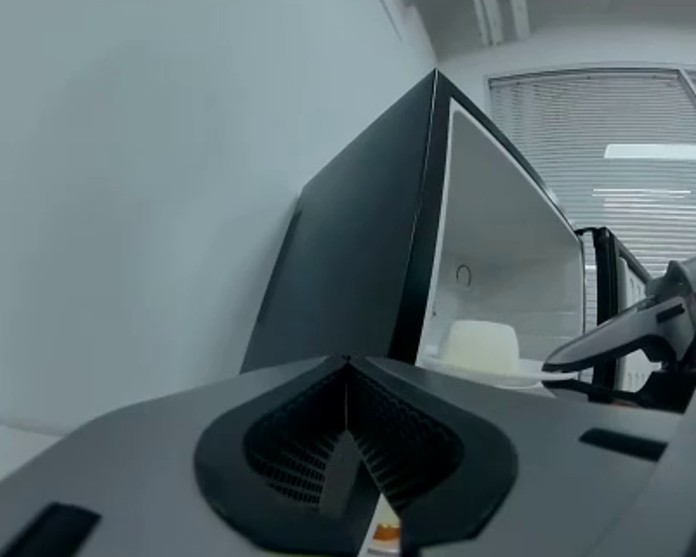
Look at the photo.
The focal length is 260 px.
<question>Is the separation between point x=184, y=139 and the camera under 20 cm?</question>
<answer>no</answer>
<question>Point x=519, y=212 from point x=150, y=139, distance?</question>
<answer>0.520 m</answer>
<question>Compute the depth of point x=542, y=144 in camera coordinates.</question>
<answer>0.892 m</answer>
